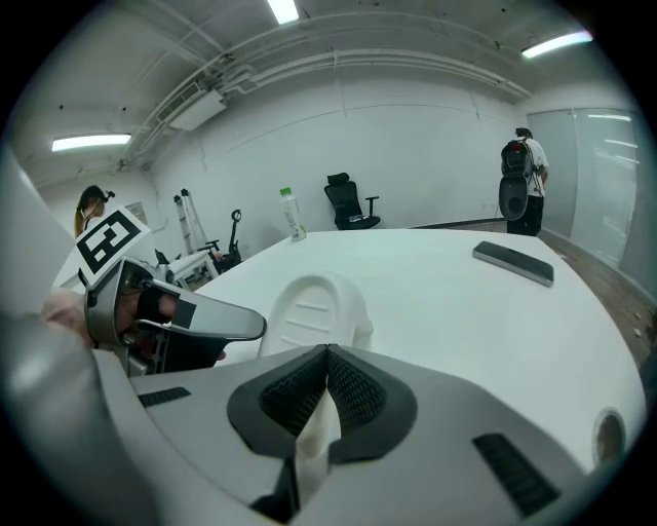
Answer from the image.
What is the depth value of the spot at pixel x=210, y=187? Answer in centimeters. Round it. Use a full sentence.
Looking through the camera, the spot at pixel x=210, y=187 is about 232 cm away.
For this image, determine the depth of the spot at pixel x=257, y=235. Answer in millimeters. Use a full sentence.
The spot at pixel x=257, y=235 appears at a camera distance of 2764 mm.
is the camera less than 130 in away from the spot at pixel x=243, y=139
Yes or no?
Yes
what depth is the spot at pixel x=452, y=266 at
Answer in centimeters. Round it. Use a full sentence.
The distance from the camera to the spot at pixel x=452, y=266 is 26 cm.
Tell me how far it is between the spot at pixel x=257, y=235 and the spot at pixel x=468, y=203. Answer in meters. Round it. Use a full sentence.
A string stretched from the spot at pixel x=257, y=235 to the spot at pixel x=468, y=203 would measure 4.14 m.
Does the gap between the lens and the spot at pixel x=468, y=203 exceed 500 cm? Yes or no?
No
